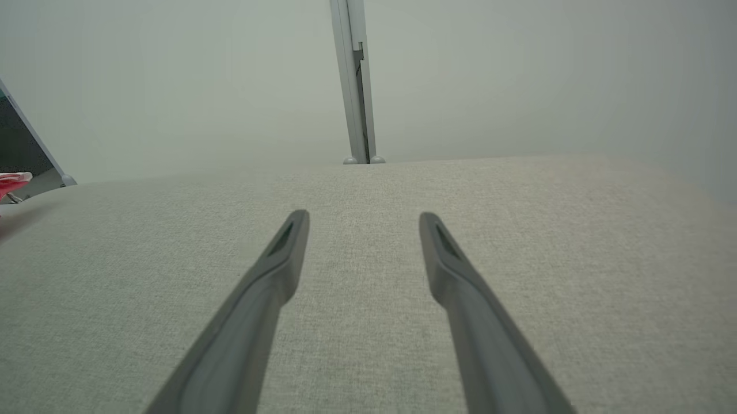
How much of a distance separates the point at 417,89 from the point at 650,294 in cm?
53.6

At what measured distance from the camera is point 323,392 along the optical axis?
0.160m

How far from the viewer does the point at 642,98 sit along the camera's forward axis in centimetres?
54.7

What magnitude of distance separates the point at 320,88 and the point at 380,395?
62.0 centimetres

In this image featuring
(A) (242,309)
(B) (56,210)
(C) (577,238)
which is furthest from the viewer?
(B) (56,210)

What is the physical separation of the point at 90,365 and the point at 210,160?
0.687m

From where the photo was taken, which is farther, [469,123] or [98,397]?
[469,123]

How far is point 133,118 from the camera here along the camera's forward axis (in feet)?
2.422

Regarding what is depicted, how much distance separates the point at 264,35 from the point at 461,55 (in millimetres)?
414

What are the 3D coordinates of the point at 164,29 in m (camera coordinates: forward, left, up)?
(0.606, 0.453, 0.391)

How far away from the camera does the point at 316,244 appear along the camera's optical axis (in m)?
0.261

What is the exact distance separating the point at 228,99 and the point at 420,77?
0.456 m

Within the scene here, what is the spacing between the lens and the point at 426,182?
13.64 inches

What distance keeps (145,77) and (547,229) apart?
0.890 meters

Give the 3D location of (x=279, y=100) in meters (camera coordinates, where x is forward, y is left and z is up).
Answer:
(0.663, 0.208, 0.246)

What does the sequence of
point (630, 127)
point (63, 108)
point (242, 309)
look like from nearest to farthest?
point (242, 309) < point (630, 127) < point (63, 108)

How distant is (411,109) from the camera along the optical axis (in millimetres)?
637

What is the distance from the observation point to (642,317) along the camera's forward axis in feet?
0.570

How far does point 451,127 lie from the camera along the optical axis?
2.124 feet

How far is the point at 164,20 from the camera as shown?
596 mm

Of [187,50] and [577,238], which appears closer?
[577,238]

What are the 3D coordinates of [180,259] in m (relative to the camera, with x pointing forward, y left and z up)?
(0.264, 0.178, -0.053)

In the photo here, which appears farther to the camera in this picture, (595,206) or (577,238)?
(595,206)
